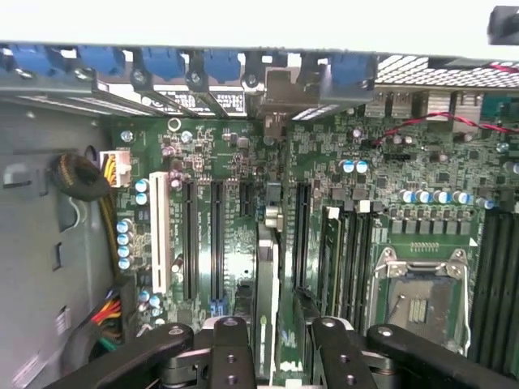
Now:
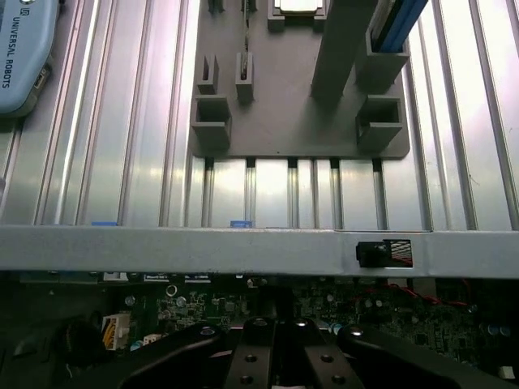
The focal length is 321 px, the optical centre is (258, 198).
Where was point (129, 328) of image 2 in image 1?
[131, 166]
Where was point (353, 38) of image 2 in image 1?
out of view
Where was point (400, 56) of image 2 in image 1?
out of view
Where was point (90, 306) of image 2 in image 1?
[82, 140]
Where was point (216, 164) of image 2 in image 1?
out of view
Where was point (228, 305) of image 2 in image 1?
[240, 140]
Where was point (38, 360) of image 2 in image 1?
[36, 192]
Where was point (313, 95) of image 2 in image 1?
out of view
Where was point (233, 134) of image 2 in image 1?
out of view
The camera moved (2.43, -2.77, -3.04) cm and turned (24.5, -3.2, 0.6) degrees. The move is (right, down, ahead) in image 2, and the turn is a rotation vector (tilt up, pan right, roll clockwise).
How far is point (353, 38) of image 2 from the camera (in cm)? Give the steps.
Match in image 1: out of view, so can't triangulate
Depth ~ 23.3 cm
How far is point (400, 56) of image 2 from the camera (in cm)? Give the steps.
Match in image 1: out of view, so can't triangulate
Depth ~ 27.7 cm
